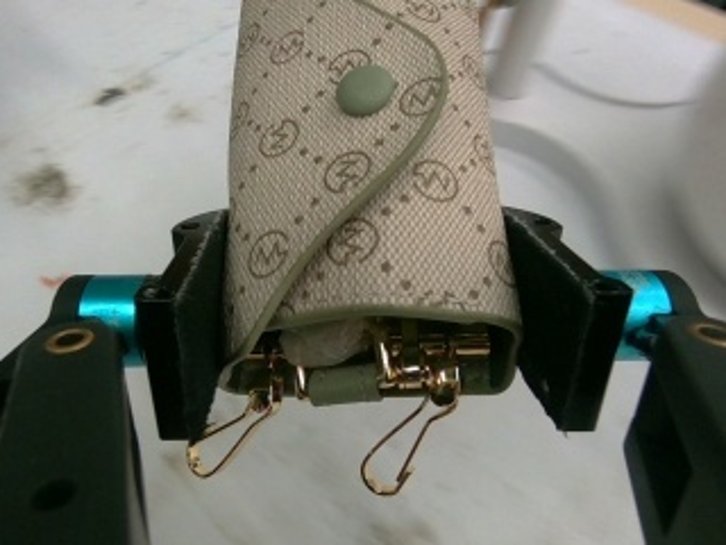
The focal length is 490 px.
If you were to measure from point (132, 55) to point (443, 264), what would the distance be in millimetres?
268

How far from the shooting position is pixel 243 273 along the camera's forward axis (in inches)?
3.63

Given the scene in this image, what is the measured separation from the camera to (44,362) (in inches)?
2.45

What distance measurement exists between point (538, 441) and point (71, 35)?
1.079ft

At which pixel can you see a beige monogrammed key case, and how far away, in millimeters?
[364, 171], 90 millimeters

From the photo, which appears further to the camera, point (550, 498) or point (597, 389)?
point (550, 498)

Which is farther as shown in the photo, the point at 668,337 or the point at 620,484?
the point at 620,484

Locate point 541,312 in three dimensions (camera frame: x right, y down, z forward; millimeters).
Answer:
(32, 7, 92)

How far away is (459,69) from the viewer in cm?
10.2

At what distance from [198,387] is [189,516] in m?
0.094

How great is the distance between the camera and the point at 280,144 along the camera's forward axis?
0.096m

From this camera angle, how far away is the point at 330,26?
10.1cm

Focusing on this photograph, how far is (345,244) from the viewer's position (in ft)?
0.287

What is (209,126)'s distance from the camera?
246mm

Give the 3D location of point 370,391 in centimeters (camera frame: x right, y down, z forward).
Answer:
(0.1, 2.2, 9.3)

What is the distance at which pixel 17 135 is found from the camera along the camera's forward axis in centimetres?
23.6

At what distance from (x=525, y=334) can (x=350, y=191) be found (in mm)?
43
